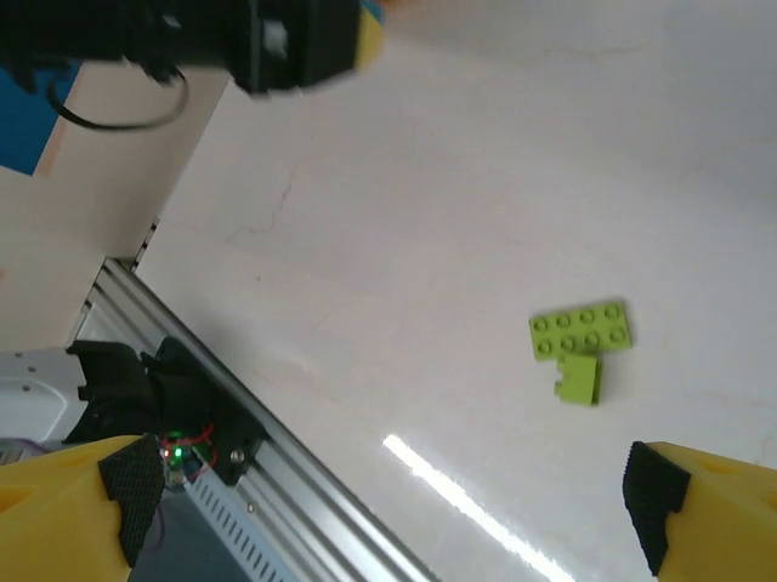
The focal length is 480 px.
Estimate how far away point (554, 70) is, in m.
0.387
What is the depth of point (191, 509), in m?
0.506
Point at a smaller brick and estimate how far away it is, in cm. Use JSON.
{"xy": [580, 380], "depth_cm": 30.3}
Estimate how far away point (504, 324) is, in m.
0.368
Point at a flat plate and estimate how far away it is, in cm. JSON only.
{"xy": [582, 331], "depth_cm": 32.8}
